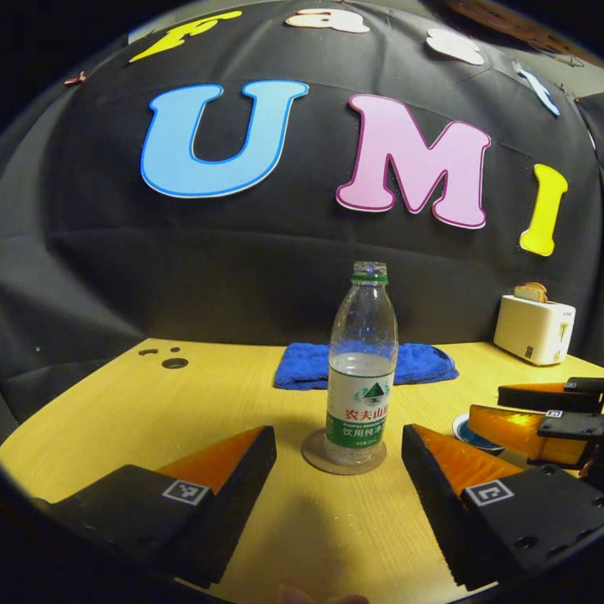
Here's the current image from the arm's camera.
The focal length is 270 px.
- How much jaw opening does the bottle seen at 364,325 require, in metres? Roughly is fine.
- 0.06 metres
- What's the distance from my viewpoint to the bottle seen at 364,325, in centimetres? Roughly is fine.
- 22 centimetres
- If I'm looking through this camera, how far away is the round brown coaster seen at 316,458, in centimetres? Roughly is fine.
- 26 centimetres
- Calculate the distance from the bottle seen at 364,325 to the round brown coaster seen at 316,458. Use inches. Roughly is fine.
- 7 inches
